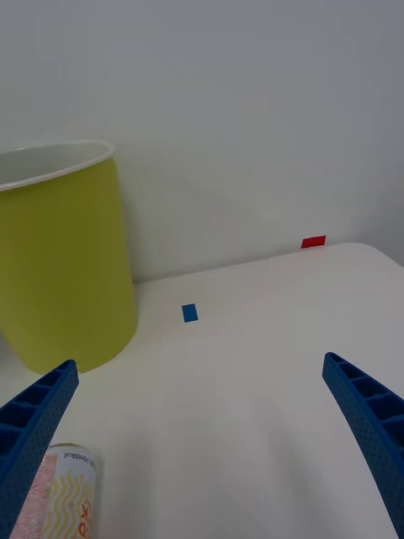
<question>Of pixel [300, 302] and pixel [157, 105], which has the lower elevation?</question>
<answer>Pixel [300, 302].</answer>
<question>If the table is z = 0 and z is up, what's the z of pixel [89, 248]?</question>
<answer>151 mm.</answer>
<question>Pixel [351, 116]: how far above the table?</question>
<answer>211 mm.</answer>
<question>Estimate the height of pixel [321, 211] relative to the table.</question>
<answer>70 mm.</answer>
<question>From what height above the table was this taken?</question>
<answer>287 mm.</answer>
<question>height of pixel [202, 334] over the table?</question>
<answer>0 mm.</answer>
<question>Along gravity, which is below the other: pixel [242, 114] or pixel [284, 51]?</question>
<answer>Pixel [242, 114].</answer>
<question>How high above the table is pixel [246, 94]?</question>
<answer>255 mm.</answer>
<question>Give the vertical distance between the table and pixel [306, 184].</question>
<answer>120 mm.</answer>
